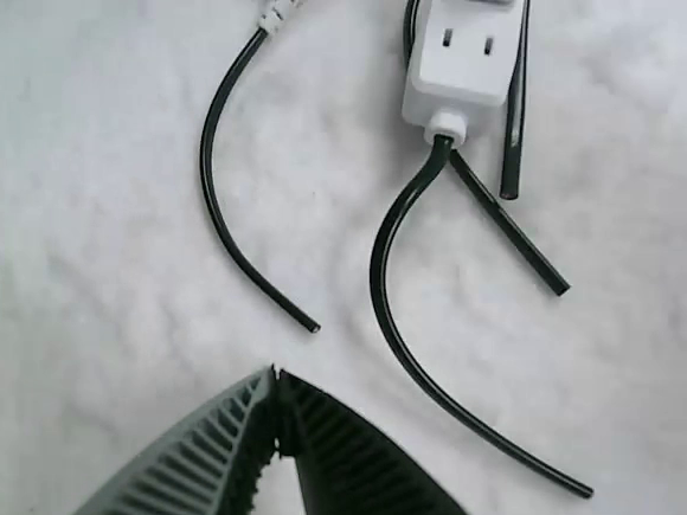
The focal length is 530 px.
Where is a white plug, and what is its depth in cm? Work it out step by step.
Location: (467, 38)
Endpoints: (411, 61), (510, 77)
Span in pixels = sqrt((510 - 411)^2 + (77 - 61)^2) = 100 px
Actual span: about 2.8 cm
Depth = focal length * actual span / span in pixels = 530 * 2.8 / 100 = 14.8 cm
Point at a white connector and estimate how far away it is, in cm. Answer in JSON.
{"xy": [277, 20], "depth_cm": 19.1}
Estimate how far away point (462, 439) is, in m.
0.152
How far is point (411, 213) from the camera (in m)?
0.172
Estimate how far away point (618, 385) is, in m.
0.148
